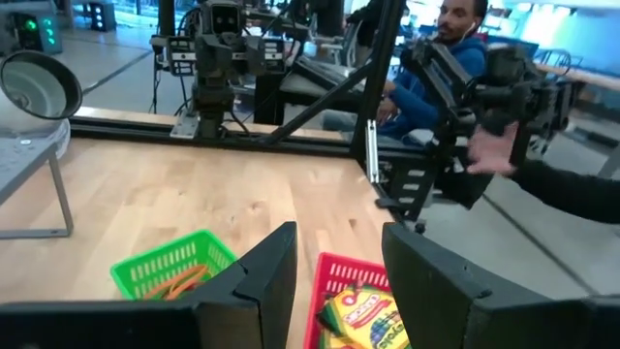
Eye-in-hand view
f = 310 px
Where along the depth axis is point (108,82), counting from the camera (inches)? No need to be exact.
About 127 in.

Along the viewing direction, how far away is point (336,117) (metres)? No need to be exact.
It's roughly 1.09 m from the lens.

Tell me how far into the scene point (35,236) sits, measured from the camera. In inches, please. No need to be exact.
Roughly 16 in.

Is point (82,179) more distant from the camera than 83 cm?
no

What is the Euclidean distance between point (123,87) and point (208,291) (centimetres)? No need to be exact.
I'd say 377 cm.

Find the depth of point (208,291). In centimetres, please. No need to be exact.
The camera is 6 cm from point (208,291).

